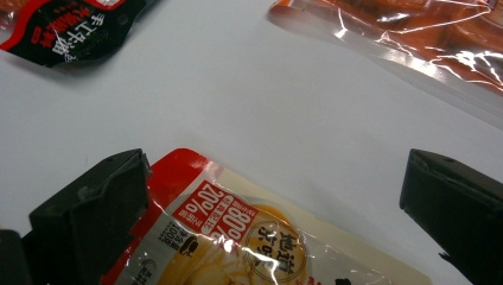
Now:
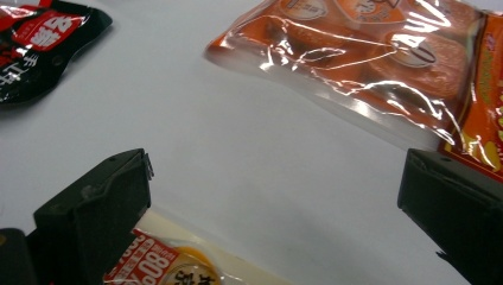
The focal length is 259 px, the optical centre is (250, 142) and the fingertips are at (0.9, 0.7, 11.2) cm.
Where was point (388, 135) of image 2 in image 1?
[470, 107]
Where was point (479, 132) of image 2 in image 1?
out of view
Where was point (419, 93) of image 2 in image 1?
out of view
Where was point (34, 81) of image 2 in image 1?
[102, 40]
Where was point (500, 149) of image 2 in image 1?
out of view
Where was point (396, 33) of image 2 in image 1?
out of view
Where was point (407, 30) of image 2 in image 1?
out of view
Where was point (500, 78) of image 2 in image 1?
out of view
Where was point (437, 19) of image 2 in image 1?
out of view
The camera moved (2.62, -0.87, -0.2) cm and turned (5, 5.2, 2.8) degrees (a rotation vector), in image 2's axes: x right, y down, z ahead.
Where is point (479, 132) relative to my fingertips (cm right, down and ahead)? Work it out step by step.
Match in image 1: out of view, so can't triangulate
Depth ≈ 15.2 cm
Right of the camera ≈ 13.6 cm
Down from the camera ≈ -0.6 cm
From the fingertips = (right, down, depth) - fingertips = (13.6, -0.6, 15.2) - (0.9, 0.7, 11.2) = (12.7, -1.3, 4.0) cm
Between the fingers? no
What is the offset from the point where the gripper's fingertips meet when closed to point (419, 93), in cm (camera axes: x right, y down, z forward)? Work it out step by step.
Match in image 1: out of view, so can't triangulate
Depth ≈ 16.5 cm
Right of the camera = (x - centre x) * depth / focal length = (419 - 250) * 16.5 / 259 = 10.8 cm
Down from the camera = (y - centre y) * depth / focal length = (93 - 142) * 16.5 / 259 = -3.1 cm
From the fingertips = (right, down, depth) - fingertips = (10.8, -3.1, 16.5) - (0.9, 0.7, 11.2) = (9.9, -3.8, 5.3) cm
Between the fingers? no
